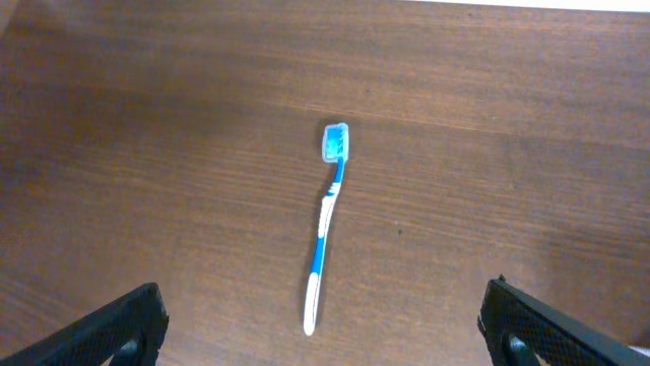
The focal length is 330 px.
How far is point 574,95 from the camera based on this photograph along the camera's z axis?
0.314m

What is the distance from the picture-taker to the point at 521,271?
27.5 centimetres

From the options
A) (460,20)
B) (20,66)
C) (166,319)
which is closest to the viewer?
(166,319)

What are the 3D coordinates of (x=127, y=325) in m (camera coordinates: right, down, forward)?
(-0.047, 0.034, 0.078)

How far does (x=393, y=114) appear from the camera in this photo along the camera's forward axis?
330 mm

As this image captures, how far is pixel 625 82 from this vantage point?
311 millimetres

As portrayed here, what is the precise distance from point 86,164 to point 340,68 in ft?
0.963

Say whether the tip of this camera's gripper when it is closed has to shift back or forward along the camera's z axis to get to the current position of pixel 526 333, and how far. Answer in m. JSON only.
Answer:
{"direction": "back", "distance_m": 0.020}

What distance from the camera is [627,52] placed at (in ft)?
1.049

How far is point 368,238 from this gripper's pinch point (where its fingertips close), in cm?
20.7

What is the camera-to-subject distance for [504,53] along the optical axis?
335 millimetres

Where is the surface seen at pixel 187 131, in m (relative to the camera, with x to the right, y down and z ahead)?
(-0.148, -0.056, 0.352)

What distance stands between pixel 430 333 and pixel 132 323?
0.248m

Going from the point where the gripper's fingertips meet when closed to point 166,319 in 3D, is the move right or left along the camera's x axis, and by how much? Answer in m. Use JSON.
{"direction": "left", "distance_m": 0.047}

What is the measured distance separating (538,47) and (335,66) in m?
0.208

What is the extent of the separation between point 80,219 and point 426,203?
1.135 feet

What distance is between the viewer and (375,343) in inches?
10.74

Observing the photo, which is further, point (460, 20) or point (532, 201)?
point (460, 20)

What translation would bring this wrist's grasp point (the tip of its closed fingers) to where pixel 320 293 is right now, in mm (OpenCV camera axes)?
(-4, 62, 194)

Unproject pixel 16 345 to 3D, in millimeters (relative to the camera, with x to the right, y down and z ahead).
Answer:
(-289, 150, 306)

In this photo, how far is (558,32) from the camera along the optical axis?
1.098 feet

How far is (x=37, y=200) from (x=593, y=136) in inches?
22.07

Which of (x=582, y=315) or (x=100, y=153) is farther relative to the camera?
(x=100, y=153)

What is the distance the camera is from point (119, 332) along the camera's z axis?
7.5 centimetres

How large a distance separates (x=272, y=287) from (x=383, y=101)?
0.210 metres

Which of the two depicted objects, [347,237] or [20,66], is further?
[20,66]

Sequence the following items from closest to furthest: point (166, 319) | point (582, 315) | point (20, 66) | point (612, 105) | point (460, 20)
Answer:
point (166, 319) → point (582, 315) → point (612, 105) → point (460, 20) → point (20, 66)
